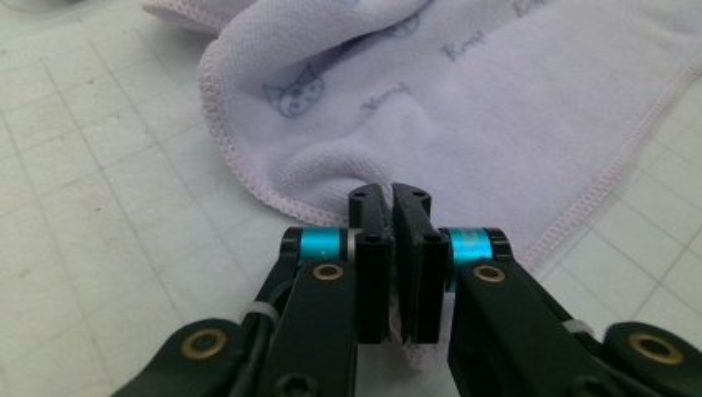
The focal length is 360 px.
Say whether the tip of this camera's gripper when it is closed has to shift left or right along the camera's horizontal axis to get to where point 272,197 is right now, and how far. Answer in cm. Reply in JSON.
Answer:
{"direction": "left", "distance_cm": 3.2}

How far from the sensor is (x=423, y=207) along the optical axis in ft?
0.286

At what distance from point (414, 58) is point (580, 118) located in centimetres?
7.5

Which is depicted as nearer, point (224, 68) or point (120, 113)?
point (224, 68)

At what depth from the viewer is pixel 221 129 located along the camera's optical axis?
102 mm

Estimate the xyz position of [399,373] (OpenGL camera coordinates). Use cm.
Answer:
(1.1, -4.1, -8.4)

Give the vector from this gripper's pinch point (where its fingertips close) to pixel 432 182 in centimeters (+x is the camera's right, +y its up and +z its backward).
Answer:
(1.6, 1.2, -0.1)

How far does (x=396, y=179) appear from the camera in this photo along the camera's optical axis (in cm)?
11.0

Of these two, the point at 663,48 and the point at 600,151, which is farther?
the point at 663,48

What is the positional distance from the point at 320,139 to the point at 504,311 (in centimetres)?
7.9

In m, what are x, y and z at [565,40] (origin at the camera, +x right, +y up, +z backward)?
(0.109, 0.081, -0.182)

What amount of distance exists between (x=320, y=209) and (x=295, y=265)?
1.09 inches

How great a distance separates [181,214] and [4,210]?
0.179 feet

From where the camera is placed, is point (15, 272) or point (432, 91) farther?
point (432, 91)

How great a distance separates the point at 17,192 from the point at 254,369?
11.7cm

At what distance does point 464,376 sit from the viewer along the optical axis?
0.233 ft

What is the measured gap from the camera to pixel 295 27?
0.354 ft

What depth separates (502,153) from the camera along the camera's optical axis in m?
0.130

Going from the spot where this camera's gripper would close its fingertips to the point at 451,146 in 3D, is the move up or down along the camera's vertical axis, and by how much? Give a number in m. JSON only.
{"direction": "up", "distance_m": 0.026}

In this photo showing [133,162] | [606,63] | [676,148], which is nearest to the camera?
[133,162]

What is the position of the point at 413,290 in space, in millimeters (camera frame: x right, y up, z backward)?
(13, -20, -77)

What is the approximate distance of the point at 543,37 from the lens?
181 millimetres

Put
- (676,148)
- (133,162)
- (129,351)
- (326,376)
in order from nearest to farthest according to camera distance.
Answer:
1. (326,376)
2. (129,351)
3. (133,162)
4. (676,148)

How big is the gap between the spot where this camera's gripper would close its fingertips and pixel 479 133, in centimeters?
5.5

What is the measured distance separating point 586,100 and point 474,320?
0.141m

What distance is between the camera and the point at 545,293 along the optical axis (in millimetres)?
68

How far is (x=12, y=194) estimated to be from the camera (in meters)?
0.116
